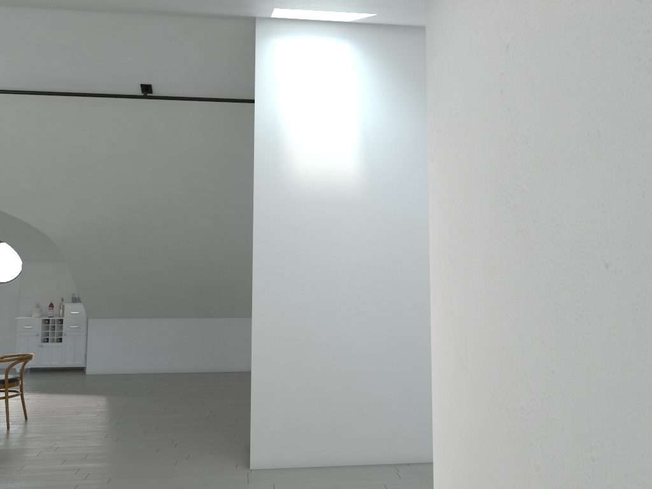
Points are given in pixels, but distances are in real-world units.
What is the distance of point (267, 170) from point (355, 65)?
4.06ft

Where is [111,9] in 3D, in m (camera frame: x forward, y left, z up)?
(5.00, 1.90, 1.93)

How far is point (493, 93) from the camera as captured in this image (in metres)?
1.51

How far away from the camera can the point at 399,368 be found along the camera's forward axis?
481 cm

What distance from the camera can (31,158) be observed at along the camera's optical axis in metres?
6.79

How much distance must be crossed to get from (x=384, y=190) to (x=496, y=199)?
3.48 m

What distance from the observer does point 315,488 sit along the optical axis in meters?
4.17

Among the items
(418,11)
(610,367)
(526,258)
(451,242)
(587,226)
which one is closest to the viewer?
(610,367)

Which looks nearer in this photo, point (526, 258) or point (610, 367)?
point (610, 367)

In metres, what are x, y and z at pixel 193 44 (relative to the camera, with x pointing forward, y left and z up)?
(5.84, 1.37, 1.90)

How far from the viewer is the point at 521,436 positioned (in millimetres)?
1319

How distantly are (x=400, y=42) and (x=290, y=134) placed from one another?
1.32 metres

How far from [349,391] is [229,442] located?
1442 mm

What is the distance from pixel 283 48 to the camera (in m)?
4.96

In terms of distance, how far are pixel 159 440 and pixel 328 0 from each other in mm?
4448

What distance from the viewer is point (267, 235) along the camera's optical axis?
15.7ft

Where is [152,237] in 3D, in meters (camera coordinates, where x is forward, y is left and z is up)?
(8.00, 2.46, -0.14)

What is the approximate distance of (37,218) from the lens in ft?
24.8

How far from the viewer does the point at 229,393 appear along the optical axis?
774 centimetres

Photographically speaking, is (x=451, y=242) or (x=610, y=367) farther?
(x=451, y=242)

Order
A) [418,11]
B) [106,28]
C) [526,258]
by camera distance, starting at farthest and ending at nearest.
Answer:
[106,28] → [418,11] → [526,258]

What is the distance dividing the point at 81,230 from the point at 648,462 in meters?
7.92

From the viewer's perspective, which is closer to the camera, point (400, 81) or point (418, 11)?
point (418, 11)
